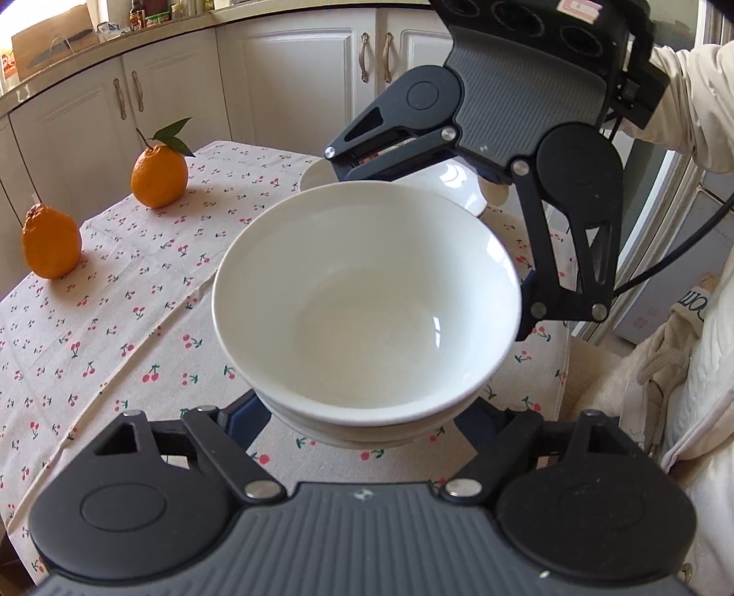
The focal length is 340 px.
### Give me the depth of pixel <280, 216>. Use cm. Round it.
14

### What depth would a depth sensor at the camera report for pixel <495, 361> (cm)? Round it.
9

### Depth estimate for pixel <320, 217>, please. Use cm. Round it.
15

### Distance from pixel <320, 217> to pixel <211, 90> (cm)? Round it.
121

